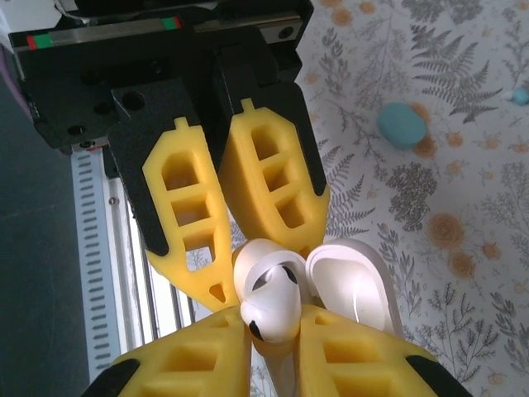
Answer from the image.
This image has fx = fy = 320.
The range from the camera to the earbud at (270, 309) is 0.076 metres.
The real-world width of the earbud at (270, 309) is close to 0.015 metres.
